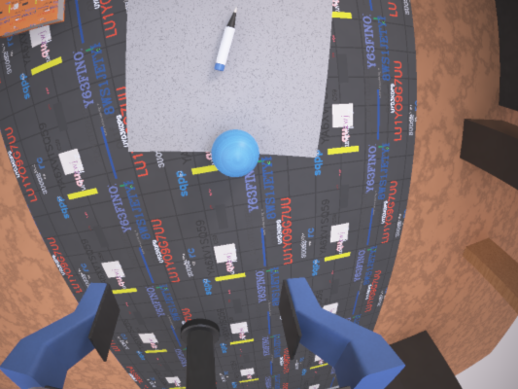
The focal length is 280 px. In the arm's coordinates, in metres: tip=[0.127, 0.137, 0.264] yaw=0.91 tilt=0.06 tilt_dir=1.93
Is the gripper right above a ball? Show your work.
Ball: pixel (235, 153)
Where the gripper would land: (200, 133)
Gap right in the image ≈ 0.044 m
Gap up in the image ≈ -0.014 m
Image right, in the arm's axes = (cos(yaw), sin(yaw)) = (cos(0.91), sin(0.91)) = (0.614, 0.790)
Image up, in the arm's axes = (-sin(yaw), cos(yaw)) = (-0.790, 0.614)
Move = gap right × image right + gap up × image up = 0.044 × (0.614, 0.790) + (-0.014) × (-0.790, 0.614) = (0.038, 0.026) m
Target = tip + move = (0.127, 0.137) + (0.038, 0.026) = (0.165, 0.163) m
Length of the move = √(0.038² + 0.026²) = 0.046 m
Lined up (within 0.02 m)? 0.046 ≥ 0.02, so no
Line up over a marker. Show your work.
Marker: pixel (225, 43)
Where the gripper would land: (200, 133)
Gap right in the image ≈ 0.038 m
Gap up in the image ≈ 0.131 m
Image right, in the arm's axes = (cos(yaw), sin(yaw)) = (cos(0.91), sin(0.91)) = (0.614, 0.790)
Image up, in the arm's axes = (-sin(yaw), cos(yaw)) = (-0.790, 0.614)
Move = gap right × image right + gap up × image up = 0.038 × (0.614, 0.790) + 0.131 × (-0.790, 0.614) = (-0.080, 0.110) m
Target = tip + move = (0.127, 0.137) + (-0.080, 0.110) = (0.047, 0.247) m
Length of the move = √((-0.080)² + 0.110²) = 0.136 m
Lined up to begin with (within 0.02 m)? 0.136 ≥ 0.02, so no
